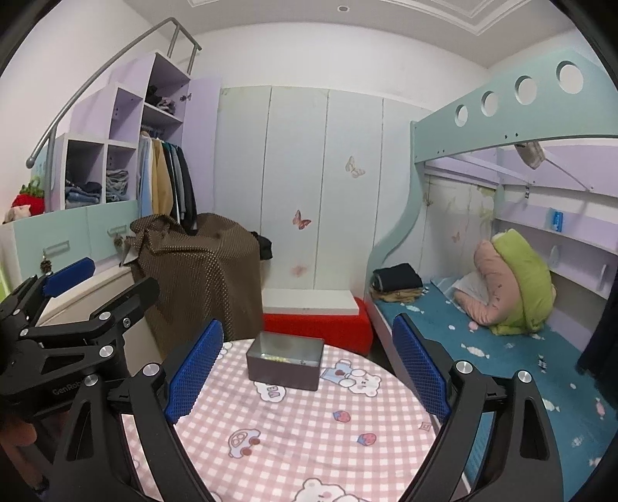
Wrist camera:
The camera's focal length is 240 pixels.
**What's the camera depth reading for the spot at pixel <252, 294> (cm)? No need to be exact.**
About 123 centimetres.

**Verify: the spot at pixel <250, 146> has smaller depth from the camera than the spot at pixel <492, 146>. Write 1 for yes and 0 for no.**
0

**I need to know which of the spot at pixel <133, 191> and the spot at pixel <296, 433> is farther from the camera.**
The spot at pixel <133, 191>.

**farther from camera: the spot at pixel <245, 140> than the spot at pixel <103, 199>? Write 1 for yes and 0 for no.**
1

